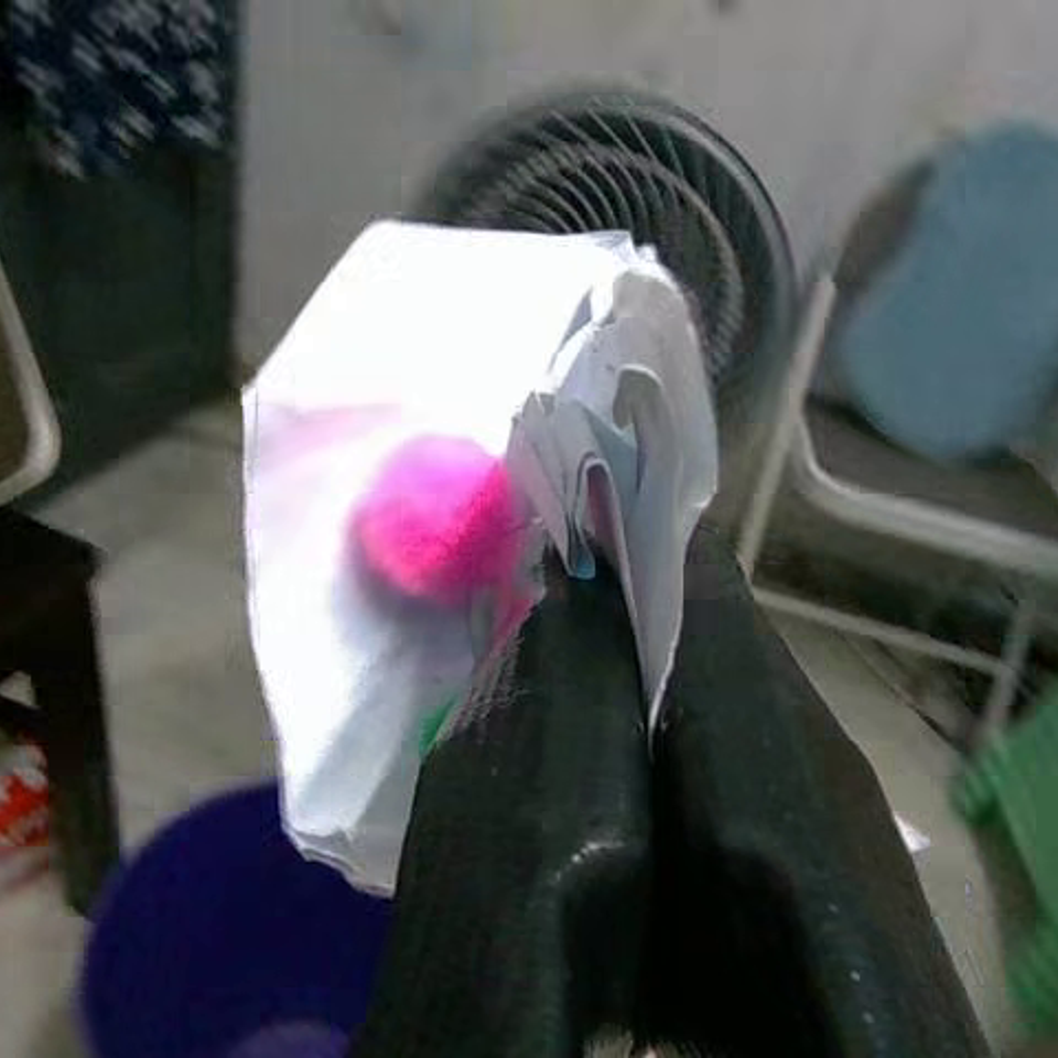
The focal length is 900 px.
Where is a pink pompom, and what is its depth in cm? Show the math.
Position in the image: (437, 527)
Edges: (401, 588), (489, 456)
Apparent size = sqrt((489 - 401)^2 + (588 - 456)^2) = 159 px
Real size: about 2.0 cm
Depth = focal length * real size / apparent size = 900 * 2.0 / 159 = 11.3 cm
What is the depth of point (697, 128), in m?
0.534
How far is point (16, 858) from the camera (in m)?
0.865
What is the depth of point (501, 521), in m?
0.114
